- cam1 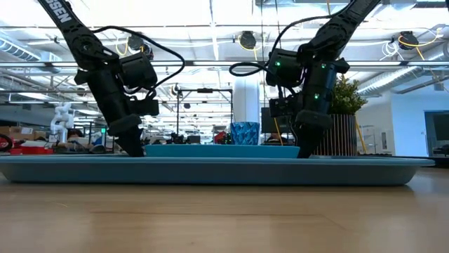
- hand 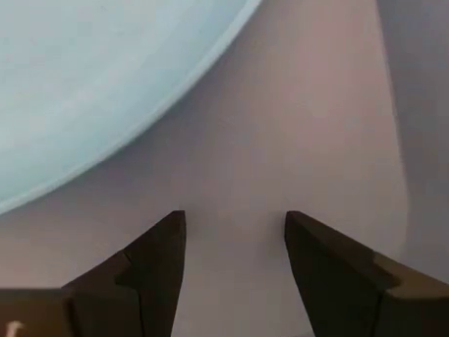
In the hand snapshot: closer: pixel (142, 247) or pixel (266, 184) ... Pixel (142, 247).
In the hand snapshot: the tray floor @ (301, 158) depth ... 113 mm.
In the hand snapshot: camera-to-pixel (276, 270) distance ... 116 mm.
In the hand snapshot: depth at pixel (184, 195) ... 110 mm.
